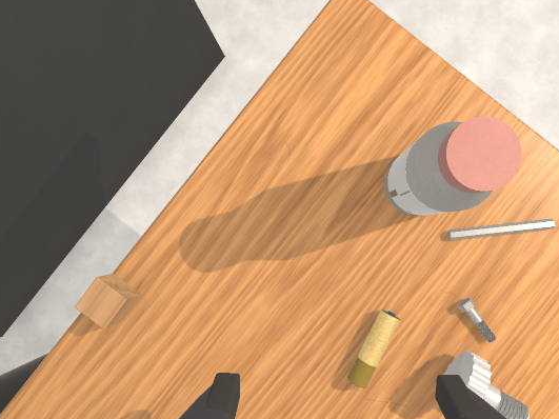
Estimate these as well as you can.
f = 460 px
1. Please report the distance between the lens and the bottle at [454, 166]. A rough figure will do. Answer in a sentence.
The camera sees the bottle at [454, 166] at a depth of 18 cm.
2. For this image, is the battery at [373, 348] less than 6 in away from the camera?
nope
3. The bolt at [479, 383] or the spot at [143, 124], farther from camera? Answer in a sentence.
Between the bolt at [479, 383] and the spot at [143, 124], the greater distance from the camera belongs to the spot at [143, 124].
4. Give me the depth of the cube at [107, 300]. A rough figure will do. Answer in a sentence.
From where the picture was taken, the cube at [107, 300] is about 29 cm away.
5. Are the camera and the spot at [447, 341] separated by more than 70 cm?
nope
